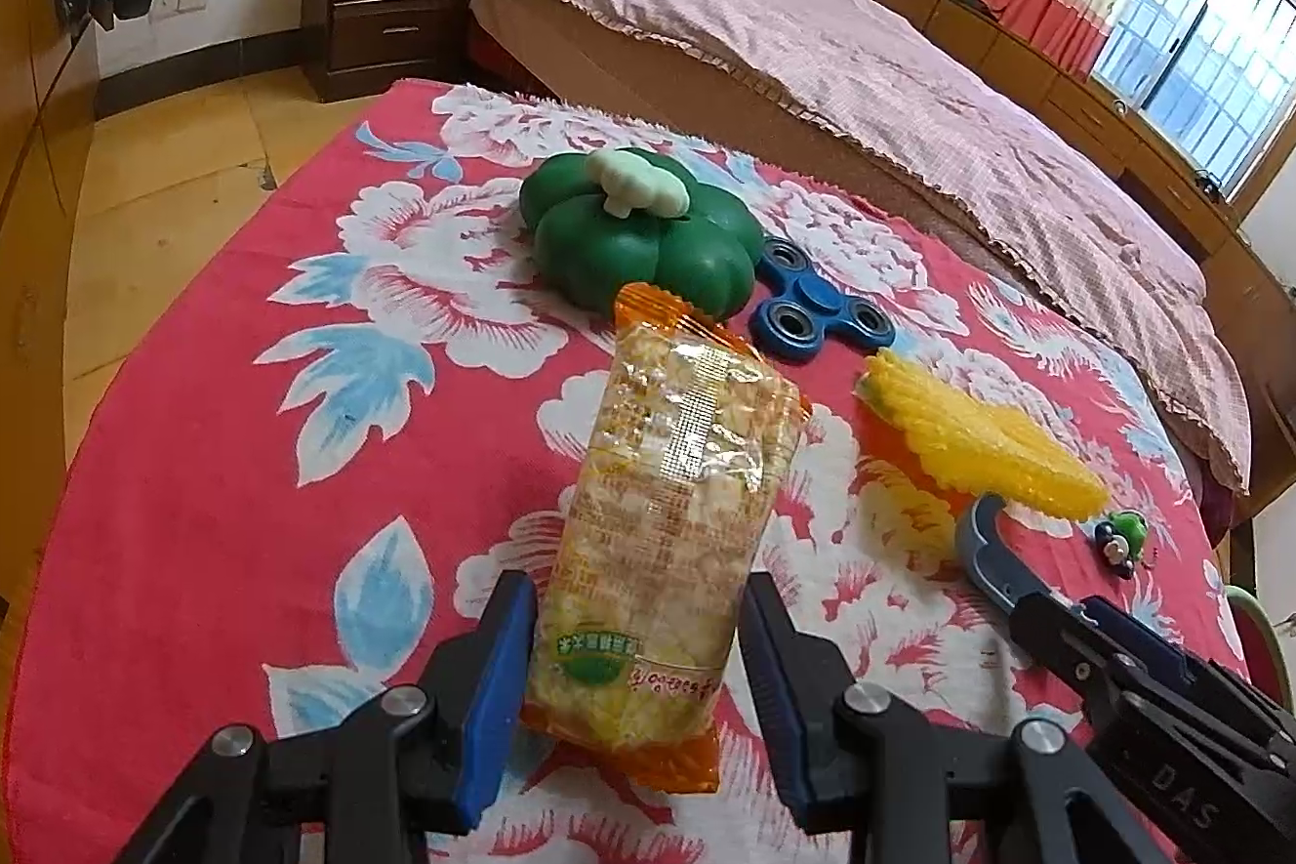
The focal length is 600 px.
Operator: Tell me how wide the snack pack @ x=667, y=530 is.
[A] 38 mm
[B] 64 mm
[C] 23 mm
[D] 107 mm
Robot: A
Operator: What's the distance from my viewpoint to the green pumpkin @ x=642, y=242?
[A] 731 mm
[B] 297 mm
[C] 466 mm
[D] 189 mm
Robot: D
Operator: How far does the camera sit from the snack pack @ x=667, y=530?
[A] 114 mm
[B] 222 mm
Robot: A
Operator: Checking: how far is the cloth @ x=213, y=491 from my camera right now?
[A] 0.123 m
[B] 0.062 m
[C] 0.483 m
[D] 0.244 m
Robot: A
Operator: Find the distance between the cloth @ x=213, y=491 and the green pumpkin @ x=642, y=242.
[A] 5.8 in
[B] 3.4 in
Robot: A
